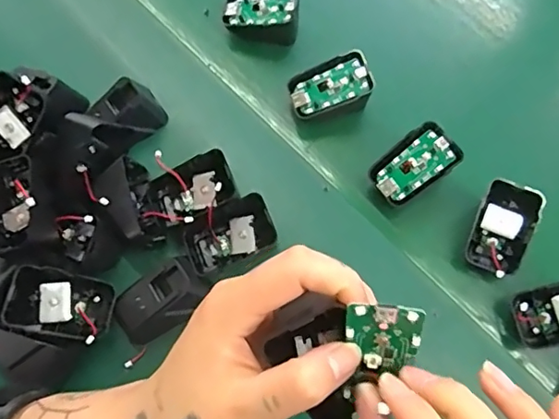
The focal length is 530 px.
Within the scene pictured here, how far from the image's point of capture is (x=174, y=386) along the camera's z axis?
0.235 meters

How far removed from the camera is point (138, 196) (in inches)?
17.05

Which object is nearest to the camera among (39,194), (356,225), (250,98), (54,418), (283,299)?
(283,299)

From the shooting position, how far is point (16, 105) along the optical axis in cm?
39.7

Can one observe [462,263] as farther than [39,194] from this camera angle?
Yes

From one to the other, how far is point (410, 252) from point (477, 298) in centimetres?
6.4

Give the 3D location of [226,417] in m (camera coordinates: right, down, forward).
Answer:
(-0.022, 0.088, 0.223)

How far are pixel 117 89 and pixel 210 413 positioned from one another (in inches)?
11.59

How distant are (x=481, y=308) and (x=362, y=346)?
8.88 inches

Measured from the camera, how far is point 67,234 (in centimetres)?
41.3

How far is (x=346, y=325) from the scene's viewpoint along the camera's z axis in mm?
224

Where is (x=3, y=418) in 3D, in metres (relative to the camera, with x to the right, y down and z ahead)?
(-0.145, 0.110, 0.280)

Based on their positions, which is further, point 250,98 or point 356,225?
point 250,98

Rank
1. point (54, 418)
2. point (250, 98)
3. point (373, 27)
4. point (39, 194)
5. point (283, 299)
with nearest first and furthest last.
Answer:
point (283, 299)
point (54, 418)
point (39, 194)
point (250, 98)
point (373, 27)

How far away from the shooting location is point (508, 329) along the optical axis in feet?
1.342

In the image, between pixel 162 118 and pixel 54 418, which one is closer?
pixel 54 418

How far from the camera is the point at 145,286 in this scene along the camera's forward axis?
0.384m

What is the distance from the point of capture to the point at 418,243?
1.407ft

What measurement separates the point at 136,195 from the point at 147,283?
0.084 metres

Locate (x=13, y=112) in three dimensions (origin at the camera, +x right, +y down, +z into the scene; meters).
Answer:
(-0.203, -0.074, 0.409)

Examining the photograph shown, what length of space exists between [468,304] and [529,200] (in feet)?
0.306

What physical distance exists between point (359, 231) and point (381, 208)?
33mm

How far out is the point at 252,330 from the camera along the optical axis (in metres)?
0.239
